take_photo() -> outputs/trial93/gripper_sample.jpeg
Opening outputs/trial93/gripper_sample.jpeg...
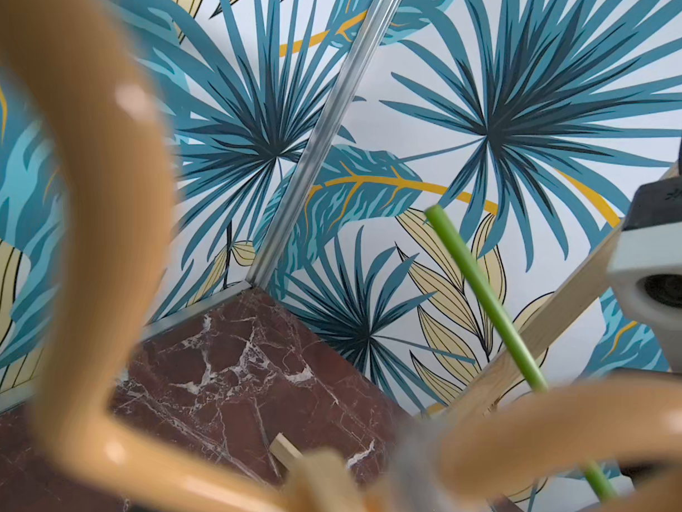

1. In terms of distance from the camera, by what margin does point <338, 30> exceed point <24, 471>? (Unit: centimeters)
27.8 cm.
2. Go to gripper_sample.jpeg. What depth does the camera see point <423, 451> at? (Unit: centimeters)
8.5 cm.
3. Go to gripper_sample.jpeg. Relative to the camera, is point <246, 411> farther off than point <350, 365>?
No.
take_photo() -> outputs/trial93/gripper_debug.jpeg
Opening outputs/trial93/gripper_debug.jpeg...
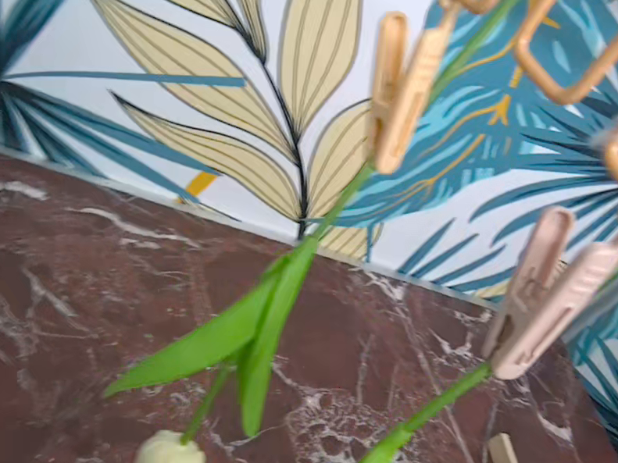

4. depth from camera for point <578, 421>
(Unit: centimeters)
74.0 cm.
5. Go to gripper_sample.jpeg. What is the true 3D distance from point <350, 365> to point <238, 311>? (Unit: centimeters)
24.3 cm.
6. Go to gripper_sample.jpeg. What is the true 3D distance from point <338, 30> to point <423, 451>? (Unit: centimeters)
63.9 cm.
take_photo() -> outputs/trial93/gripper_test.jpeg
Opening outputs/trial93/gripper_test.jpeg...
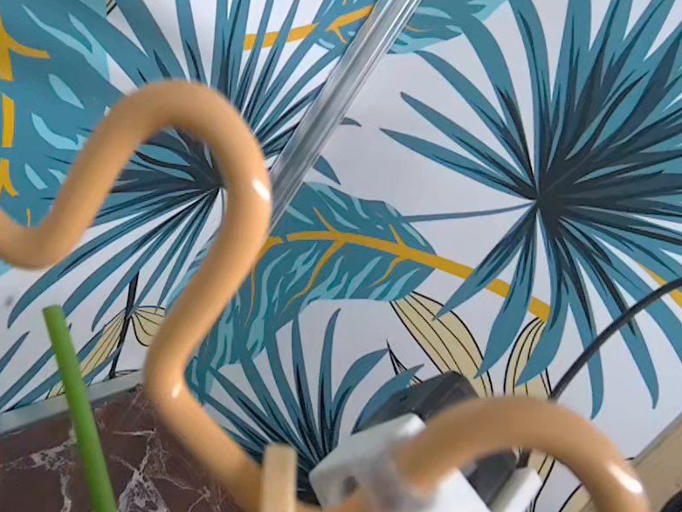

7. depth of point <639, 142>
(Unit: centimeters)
65.6 cm.
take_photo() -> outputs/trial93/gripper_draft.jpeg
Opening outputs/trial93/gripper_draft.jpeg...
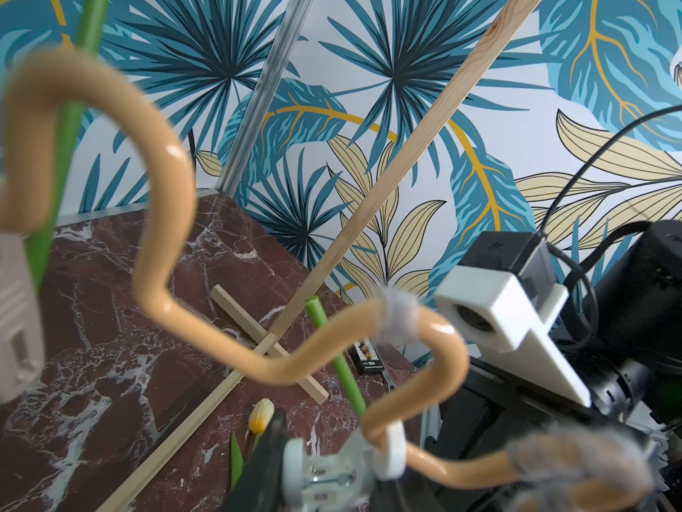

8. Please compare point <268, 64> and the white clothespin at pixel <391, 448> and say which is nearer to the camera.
The white clothespin at pixel <391, 448>.
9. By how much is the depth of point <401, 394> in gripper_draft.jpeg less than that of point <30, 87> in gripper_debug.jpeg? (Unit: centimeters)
45.7 cm.
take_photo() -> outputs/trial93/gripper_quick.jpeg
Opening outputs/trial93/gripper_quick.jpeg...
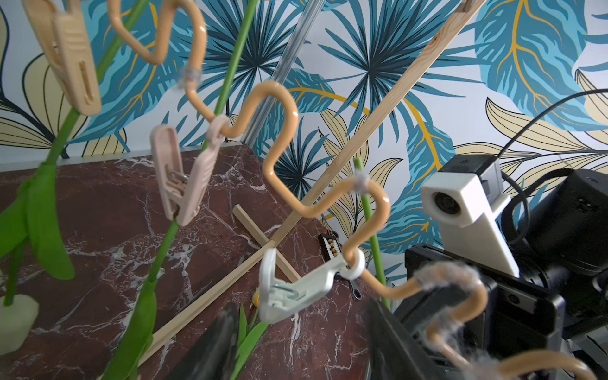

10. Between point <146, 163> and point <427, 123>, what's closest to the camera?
Point <146, 163>.
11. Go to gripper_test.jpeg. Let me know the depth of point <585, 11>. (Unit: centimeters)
67.0 cm.
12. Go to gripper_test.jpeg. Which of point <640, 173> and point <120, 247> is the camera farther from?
Point <640, 173>.
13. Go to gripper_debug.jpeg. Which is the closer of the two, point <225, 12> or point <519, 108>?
Point <225, 12>.
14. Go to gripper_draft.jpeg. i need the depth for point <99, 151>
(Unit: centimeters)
45.9 cm.
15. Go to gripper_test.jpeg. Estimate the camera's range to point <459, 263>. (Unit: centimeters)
71.2 cm.
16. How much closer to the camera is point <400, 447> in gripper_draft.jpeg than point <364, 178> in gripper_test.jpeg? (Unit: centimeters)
67.1 cm.
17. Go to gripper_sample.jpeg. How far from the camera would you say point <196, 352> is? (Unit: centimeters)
55.7 cm.
